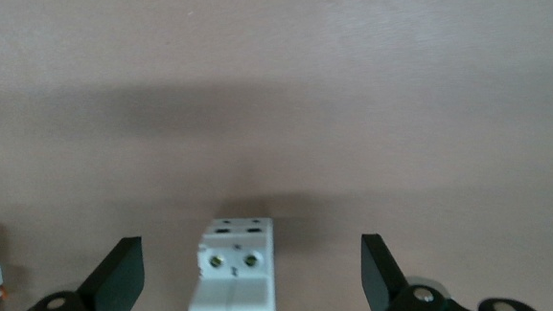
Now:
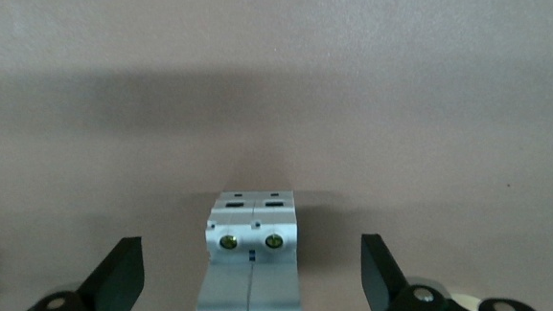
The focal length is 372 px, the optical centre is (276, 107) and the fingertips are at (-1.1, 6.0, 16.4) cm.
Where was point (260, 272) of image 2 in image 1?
[239, 284]
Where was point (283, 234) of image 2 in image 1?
[259, 255]
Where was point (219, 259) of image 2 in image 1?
[209, 274]
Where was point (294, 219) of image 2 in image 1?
[269, 242]
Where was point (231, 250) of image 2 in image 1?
[217, 267]
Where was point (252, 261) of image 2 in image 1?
[233, 276]
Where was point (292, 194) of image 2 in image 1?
[269, 220]
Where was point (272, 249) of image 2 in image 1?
[250, 266]
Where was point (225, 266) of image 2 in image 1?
[213, 279]
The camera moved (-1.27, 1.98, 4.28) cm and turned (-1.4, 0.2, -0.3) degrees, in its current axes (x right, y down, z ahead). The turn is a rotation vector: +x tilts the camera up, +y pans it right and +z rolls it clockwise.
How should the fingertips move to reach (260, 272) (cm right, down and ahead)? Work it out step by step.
Same point in image 1: (239, 284)
Lens distortion: small
With the camera's turn undone = (239, 284) rotated by (1.4, -0.2, 0.3) degrees = (237, 273)
Shift in x = 237 - 260 = -23 px
Pixels from centre = 237 - 276 = -39 px
Depth = (focal length * move right - pixels from centre * move ahead) / shift = (372 * (-1.27) - (-39) * 4.28) / (-23) = (-472.44 - (-166.92)) / (-23) = -305.52 / (-23) = 13.3 cm
Right of the camera = (x - centre x) * depth / focal length = (260 - 276) * 13.3 / 372 = -0.6 cm
Down from the camera = (y - centre y) * depth / focal length = (272 - 107) * 13.3 / 372 = 5.9 cm
From the fingertips = (right, down, depth) - fingertips = (-0.6, 5.9, 13.3) - (-1.1, 6.0, 16.4) = (0.5, -0.1, -3.1) cm
Between the fingers? maybe
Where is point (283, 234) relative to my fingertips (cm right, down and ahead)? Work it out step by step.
Same point in image 1: (259, 255)
Lens distortion: small
With the camera's turn undone = (259, 255) rotated by (1.4, -0.2, 0.3) degrees = (257, 245)
Shift in x = 257 - 283 = -26 px
Pixels from centre = 257 - 276 = -19 px
Depth = (focal length * move right - pixels from centre * move ahead) / shift = (372 * (-1.27) - (-19) * 4.28) / (-26) = (-472.44 - (-81.32)) / (-26) = -391.12 / (-26) = 15.0 cm
Right of the camera = (x - centre x) * depth / focal length = (283 - 276) * 15.0 / 372 = 0.3 cm
Down from the camera = (y - centre y) * depth / focal length = (234 - 107) * 15.0 / 372 = 5.1 cm
From the fingertips = (right, down, depth) - fingertips = (0.3, 5.1, 15.0) - (-1.1, 6.0, 16.4) = (1.4, -0.9, -1.4) cm
Between the fingers? yes
